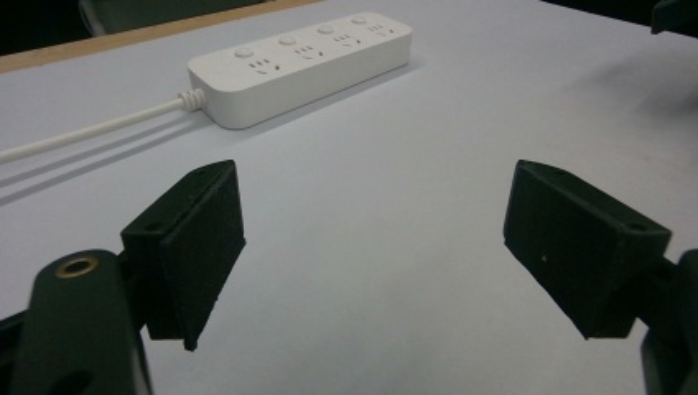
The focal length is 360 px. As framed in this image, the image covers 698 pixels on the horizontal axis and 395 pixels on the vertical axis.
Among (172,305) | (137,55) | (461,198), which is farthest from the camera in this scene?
(137,55)

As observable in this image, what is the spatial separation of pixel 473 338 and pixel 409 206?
3.28 inches

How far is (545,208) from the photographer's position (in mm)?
89

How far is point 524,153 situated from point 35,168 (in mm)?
331

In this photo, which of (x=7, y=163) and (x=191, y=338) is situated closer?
(x=191, y=338)

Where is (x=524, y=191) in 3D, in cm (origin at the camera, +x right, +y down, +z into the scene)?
(4.7, -0.2, 9.7)

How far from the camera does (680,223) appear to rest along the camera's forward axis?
0.707 feet

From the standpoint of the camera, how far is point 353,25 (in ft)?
1.115

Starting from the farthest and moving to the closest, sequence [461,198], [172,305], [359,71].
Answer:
[359,71] → [461,198] → [172,305]

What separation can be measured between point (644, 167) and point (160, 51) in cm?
43.3

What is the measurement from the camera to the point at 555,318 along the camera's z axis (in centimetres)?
16.7

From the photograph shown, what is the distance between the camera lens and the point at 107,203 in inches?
8.19

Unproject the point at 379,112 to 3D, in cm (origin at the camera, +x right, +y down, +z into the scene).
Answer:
(2.4, -6.9, 29.0)

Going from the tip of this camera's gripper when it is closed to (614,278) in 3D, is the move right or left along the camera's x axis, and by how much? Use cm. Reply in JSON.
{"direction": "right", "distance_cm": 4.4}

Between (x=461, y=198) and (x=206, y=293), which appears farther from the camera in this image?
(x=461, y=198)

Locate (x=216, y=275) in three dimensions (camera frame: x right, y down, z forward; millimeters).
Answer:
(-33, 19, 88)

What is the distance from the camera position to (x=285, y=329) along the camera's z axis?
0.158 metres

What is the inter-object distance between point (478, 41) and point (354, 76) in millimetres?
190

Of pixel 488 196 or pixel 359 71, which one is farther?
pixel 359 71

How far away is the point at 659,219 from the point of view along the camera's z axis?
216 millimetres

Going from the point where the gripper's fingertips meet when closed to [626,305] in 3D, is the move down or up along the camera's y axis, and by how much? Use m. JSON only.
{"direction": "down", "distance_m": 0.021}

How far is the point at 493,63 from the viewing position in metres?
0.368

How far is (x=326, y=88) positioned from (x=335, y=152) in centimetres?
7.5

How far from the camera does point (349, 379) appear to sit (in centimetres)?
14.4

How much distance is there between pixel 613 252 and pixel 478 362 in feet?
0.326

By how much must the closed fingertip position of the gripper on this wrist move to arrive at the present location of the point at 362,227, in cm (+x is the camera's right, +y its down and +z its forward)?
(-0.2, 1.5, 9.0)

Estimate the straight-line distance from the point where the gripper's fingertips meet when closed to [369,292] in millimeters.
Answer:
75
